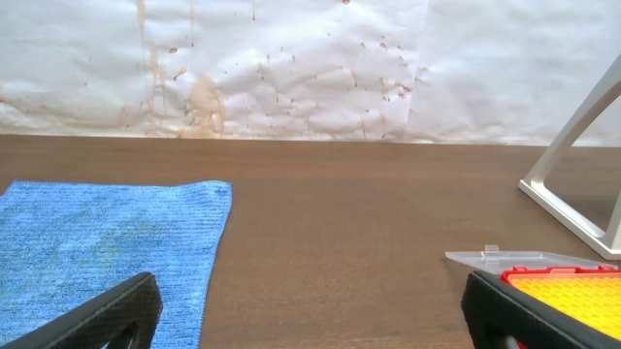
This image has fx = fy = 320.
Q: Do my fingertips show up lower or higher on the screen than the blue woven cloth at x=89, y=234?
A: Lower.
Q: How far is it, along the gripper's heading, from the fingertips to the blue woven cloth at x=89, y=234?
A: Approximately 20.4 cm.
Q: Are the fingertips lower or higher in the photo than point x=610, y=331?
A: Higher.
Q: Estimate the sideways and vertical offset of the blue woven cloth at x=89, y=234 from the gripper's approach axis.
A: Left 26.1 cm, down 14.7 cm.
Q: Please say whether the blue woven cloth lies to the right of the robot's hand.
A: No.
